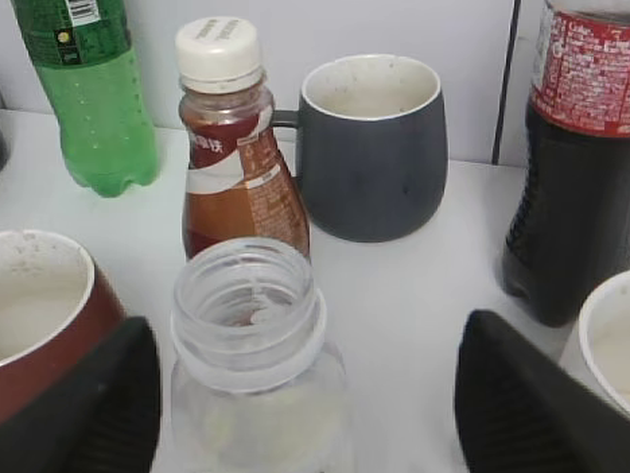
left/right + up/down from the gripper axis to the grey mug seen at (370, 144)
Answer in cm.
Move 3.5 centimetres to the right and 2.5 centimetres down.

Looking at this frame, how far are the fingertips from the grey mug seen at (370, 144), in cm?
Around 22.4 centimetres, I'd say.

